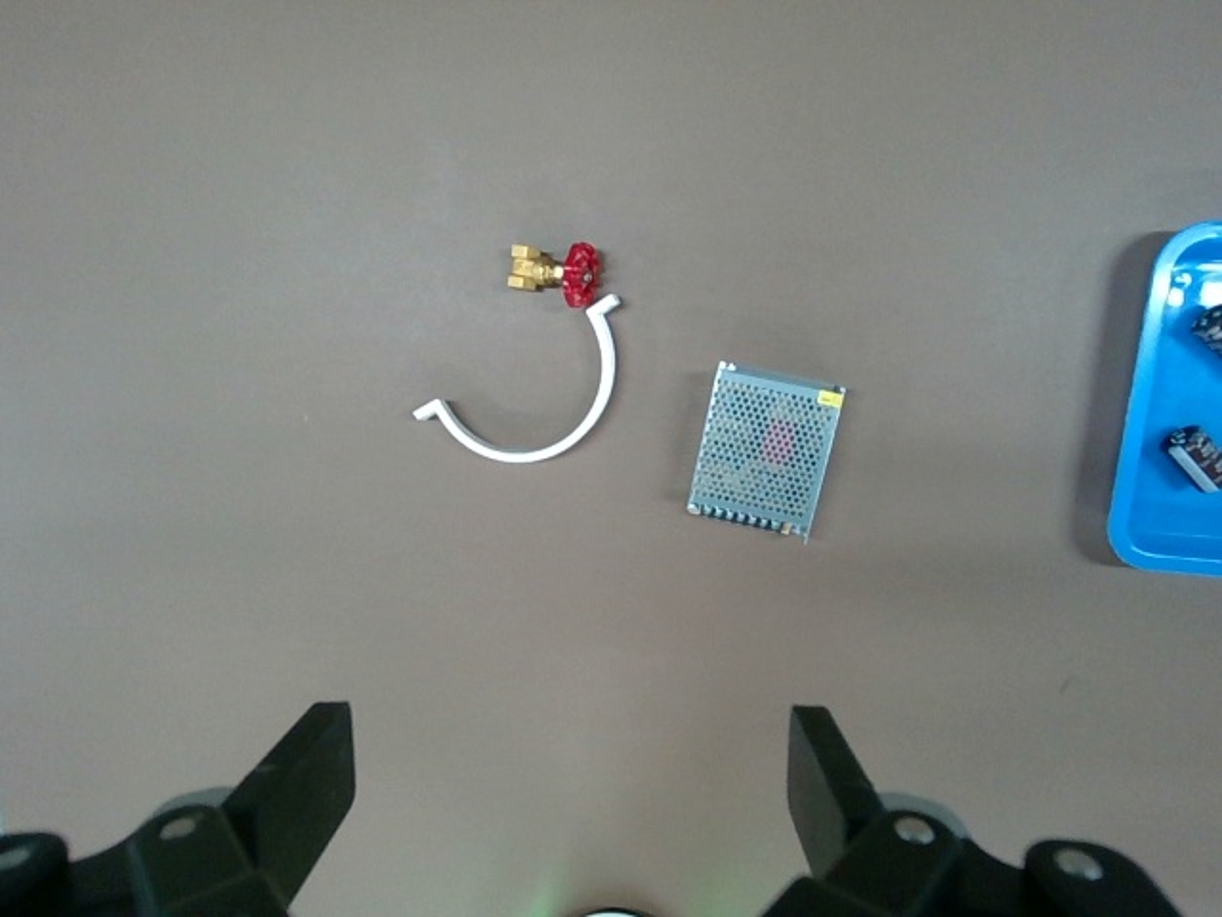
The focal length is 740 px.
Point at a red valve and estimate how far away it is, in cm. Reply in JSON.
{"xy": [583, 266], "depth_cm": 58.0}
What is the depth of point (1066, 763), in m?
0.64
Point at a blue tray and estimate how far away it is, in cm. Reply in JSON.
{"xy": [1165, 526], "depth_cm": 59.8}
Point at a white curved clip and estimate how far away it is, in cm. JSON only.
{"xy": [596, 314], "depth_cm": 60.0}
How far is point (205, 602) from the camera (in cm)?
70.6
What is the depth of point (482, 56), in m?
0.60
